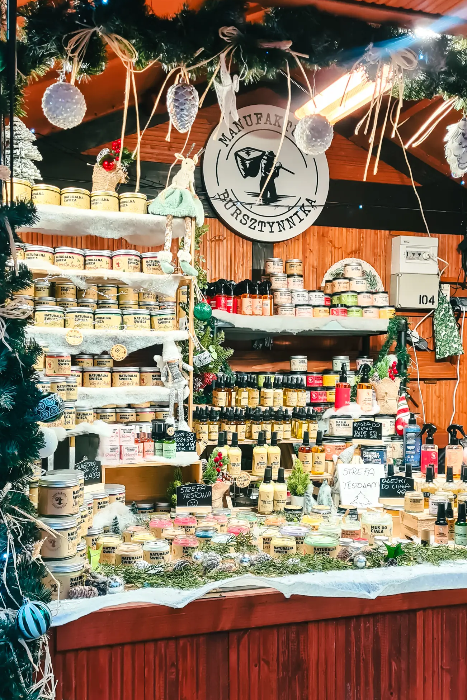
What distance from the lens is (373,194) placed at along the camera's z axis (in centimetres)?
537

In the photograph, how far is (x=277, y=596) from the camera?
1.95 m

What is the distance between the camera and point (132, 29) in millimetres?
1668

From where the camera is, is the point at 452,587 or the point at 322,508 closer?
the point at 452,587

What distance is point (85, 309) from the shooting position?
3234 millimetres

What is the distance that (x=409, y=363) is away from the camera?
4.86 metres

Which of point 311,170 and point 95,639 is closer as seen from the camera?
point 95,639

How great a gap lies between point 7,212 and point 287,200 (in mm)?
3876

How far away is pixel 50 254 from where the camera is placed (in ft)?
10.6

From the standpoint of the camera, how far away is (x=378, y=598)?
2.04 meters

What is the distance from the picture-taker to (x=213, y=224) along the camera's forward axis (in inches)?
190

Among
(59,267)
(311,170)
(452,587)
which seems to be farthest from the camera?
(311,170)

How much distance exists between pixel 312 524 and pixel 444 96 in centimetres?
166

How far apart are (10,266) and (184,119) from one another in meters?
0.84

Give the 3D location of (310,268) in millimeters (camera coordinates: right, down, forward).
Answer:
(658, -694, 5126)

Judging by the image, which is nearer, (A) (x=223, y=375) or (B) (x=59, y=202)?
(B) (x=59, y=202)

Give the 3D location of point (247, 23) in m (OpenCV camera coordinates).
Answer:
(0.04, -0.96, 1.76)

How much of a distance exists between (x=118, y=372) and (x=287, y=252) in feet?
7.30

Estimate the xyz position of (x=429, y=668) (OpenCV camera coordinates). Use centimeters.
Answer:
(68, 111, 209)

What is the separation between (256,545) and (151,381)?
4.61 ft

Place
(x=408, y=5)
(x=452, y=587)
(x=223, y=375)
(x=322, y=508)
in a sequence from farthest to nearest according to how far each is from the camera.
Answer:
(x=223, y=375) → (x=322, y=508) → (x=452, y=587) → (x=408, y=5)

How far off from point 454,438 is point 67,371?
2.14m

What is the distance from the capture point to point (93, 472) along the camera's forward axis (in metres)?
2.27
